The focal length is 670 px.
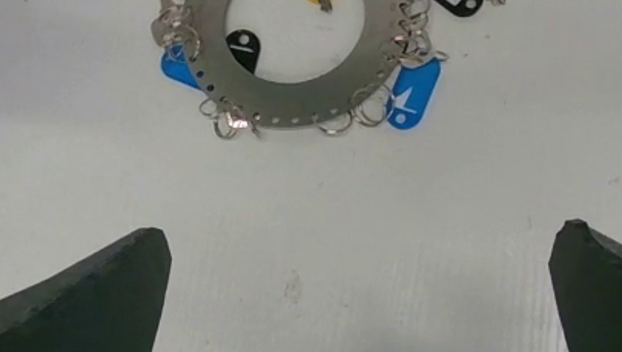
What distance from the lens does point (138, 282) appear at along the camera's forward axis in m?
0.133

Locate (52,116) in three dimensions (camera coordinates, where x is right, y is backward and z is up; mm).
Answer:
(-159, -423, 37)

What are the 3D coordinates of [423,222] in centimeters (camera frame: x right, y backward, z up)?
(6.2, -35.9, -2.5)

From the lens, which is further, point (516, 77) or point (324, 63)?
point (324, 63)

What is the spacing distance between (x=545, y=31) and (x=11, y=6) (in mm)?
342

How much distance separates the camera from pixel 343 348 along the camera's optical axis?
35.4 centimetres

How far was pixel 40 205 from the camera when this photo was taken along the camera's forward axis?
0.411m

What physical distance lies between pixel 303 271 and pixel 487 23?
177 mm

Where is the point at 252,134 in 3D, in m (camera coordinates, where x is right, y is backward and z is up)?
(-0.033, -0.392, 0.024)

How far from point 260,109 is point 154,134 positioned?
0.222ft

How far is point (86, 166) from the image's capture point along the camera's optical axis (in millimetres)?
411

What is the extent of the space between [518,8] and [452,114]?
0.245 feet

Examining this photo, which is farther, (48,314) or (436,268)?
(436,268)

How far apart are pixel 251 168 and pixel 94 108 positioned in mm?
110

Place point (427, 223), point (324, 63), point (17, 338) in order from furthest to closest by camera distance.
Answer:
1. point (324, 63)
2. point (427, 223)
3. point (17, 338)

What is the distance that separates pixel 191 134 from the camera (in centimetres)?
40.0

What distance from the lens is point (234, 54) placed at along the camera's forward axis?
0.403 meters

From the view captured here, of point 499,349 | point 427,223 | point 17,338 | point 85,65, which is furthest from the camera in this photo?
point 85,65

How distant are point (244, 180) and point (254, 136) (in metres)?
0.027

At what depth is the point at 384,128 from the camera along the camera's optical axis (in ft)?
1.233

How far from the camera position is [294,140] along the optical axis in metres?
0.386

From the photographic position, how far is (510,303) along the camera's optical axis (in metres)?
0.340

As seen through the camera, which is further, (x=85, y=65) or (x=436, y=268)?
(x=85, y=65)
